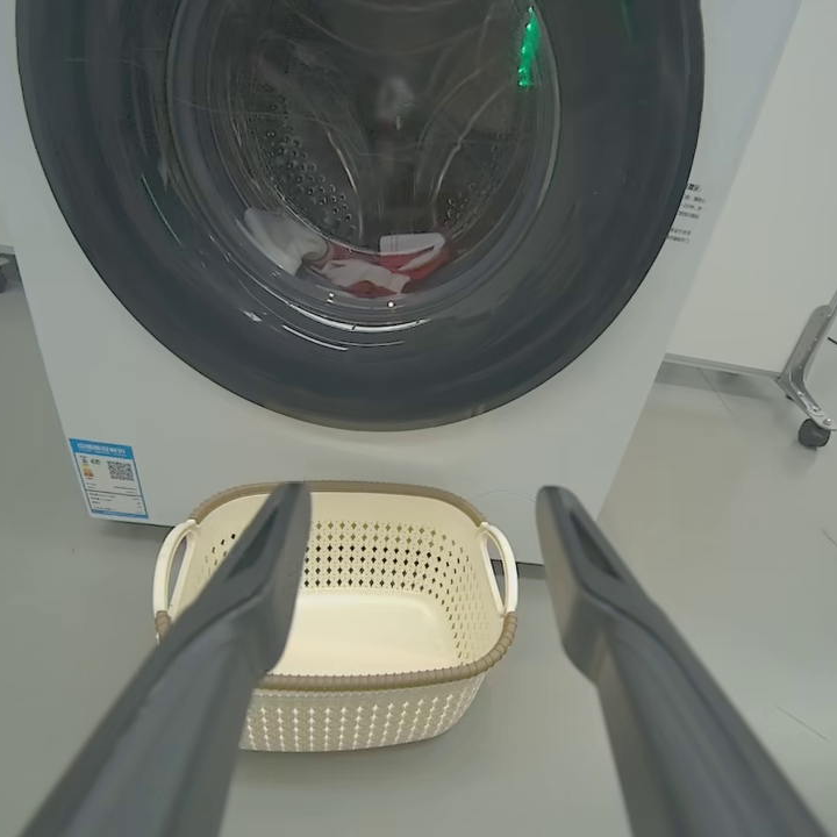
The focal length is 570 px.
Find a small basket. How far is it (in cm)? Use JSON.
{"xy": [405, 620], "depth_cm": 58.7}
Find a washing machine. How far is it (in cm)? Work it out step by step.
Pixel: (364, 201)
Edge pixels: (23, 280), (689, 280)
Size in pixels = 689 - 23 = 666 px
Real size ~ 55.2 cm
Depth = focal length * real size / size in pixels = 570 * 55.2 / 666 = 47.2 cm
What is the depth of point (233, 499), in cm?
52.4
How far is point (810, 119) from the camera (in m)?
0.867
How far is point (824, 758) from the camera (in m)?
0.533
